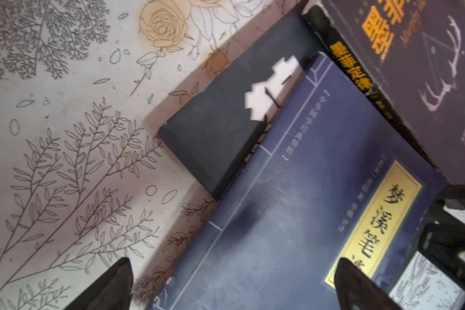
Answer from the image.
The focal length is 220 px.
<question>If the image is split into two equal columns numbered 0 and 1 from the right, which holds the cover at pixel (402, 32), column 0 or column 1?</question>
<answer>column 0</answer>
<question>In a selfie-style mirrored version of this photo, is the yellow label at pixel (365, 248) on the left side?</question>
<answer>yes</answer>
